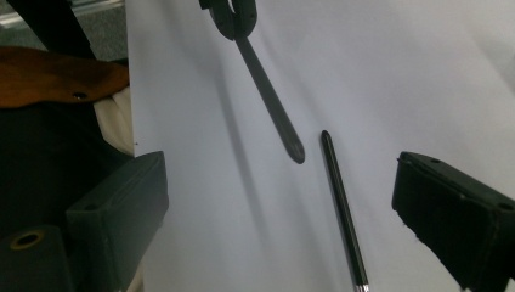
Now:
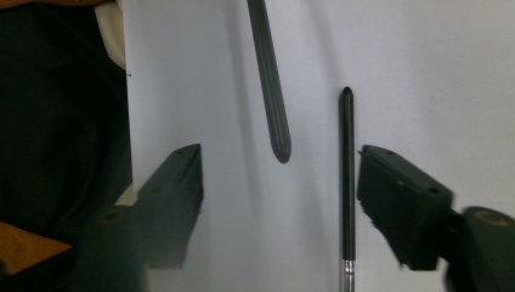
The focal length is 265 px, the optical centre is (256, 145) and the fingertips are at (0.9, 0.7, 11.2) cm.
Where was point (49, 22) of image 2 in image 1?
[54, 116]
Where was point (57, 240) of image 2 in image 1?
out of view
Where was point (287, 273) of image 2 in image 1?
out of view
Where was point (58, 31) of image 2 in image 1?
[62, 122]
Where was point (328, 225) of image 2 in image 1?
[324, 251]
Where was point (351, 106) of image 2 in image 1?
[331, 144]
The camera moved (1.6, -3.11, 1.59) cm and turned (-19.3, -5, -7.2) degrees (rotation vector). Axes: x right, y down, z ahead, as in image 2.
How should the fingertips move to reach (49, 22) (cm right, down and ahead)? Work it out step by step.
Same point in image 1: (54, 116)
Lens distortion: small
Without the rotation = (54, 116) rotated by (19.3, 5, 7.2) degrees = (79, -3)
Parallax in x = 79 − 49 = 30 px
Pixels from centre = 79 − 256 = -177 px
Depth = (focal length × move right − pixels from centre × move ahead) ÷ parallax = (265 × 1.6 − (-177) × 1.59) ÷ 30 = (424 − (-281.43)) ÷ 30 = 705.43 ÷ 30 = 23.5 cm
Right of the camera ≈ -18.6 cm
Down from the camera ≈ -11.0 cm
From the fingertips = (right, down, depth) − fingertips = (-18.6, -11.0, 23.5) − (0.9, 0.7, 11.2) = (-19.5, -11.7, 12.3) cm
Between the fingers? no
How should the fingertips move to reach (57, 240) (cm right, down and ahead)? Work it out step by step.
Same point in image 1: out of view, so can't triangulate
Depth ≈ 21.8 cm
Right of the camera ≈ -16.6 cm
Down from the camera ≈ 7.9 cm
From the fingertips = (right, down, depth) − fingertips = (-16.6, 7.9, 21.8) − (0.9, 0.7, 11.2) = (-17.5, 7.2, 10.6) cm
Between the fingers? no
